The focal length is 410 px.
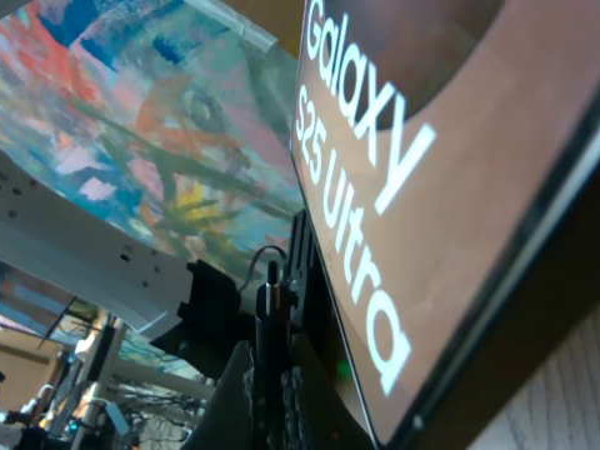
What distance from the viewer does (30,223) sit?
0.269 m

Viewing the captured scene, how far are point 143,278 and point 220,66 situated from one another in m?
0.622

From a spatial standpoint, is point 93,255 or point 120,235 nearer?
point 93,255

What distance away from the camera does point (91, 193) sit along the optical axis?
4.163 ft

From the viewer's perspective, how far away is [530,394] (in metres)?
0.254

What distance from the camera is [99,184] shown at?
4.016ft

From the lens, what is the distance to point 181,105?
0.923 meters

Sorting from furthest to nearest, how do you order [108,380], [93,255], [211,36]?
[108,380], [211,36], [93,255]

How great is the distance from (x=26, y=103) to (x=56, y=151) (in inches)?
7.00

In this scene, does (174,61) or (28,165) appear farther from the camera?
(28,165)

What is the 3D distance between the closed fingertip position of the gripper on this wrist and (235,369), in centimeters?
1.9

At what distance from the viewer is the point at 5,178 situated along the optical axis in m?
0.265

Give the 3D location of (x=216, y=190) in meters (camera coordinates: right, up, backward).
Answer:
(-0.246, 0.101, -1.175)

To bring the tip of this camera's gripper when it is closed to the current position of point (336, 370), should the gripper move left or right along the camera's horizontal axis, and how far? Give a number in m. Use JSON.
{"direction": "right", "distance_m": 0.045}

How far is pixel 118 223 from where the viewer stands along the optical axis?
1412 millimetres

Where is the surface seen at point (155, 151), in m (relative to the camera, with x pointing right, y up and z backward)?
(-0.391, 0.198, -1.065)

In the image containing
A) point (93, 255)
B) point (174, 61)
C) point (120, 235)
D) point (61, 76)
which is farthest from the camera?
point (61, 76)

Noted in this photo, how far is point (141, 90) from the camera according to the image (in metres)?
0.897

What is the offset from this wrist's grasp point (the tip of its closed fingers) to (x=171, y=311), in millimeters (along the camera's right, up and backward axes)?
(-99, -39, -241)

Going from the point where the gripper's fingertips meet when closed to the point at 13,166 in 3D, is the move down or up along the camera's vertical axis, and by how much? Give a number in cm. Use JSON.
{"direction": "up", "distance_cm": 7.6}

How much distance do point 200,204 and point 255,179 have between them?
24.4 cm

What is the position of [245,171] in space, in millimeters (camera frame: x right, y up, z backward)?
(-148, 144, -1087)

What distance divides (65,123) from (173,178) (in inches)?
12.41

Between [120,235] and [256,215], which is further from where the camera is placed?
[256,215]

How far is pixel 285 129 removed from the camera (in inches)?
37.14

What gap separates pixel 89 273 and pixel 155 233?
1.191 meters

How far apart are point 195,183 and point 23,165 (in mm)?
564
